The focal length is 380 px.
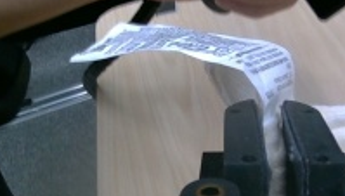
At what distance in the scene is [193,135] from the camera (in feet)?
0.88

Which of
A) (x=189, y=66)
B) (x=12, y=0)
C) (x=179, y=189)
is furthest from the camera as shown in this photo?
(x=189, y=66)

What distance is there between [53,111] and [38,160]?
0.650 feet

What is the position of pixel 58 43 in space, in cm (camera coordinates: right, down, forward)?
(-46.3, -22.2, 167.0)

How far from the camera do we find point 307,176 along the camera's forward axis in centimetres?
7.3

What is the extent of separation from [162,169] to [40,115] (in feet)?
3.98

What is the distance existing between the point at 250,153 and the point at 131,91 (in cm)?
24.7

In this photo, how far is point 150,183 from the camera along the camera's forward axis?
25.3 centimetres

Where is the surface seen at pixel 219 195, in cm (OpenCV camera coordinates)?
(0.9, 1.8, 6.9)

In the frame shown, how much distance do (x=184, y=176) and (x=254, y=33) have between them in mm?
148

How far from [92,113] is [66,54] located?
1.283 ft

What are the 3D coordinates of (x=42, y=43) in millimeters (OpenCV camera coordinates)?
(-535, -225, 1703)

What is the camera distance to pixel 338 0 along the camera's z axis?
148mm

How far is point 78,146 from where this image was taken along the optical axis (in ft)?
4.06

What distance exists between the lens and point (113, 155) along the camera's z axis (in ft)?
0.91

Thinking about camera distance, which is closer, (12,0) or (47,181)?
(12,0)

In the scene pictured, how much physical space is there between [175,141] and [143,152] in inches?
0.96

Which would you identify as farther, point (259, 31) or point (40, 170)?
point (40, 170)

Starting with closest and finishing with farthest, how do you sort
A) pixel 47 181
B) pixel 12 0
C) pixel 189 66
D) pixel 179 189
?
pixel 12 0
pixel 179 189
pixel 189 66
pixel 47 181

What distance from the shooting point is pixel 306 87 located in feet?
0.88

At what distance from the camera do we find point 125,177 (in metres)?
0.26

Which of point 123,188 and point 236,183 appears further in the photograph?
point 123,188

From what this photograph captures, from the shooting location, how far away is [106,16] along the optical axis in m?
0.41
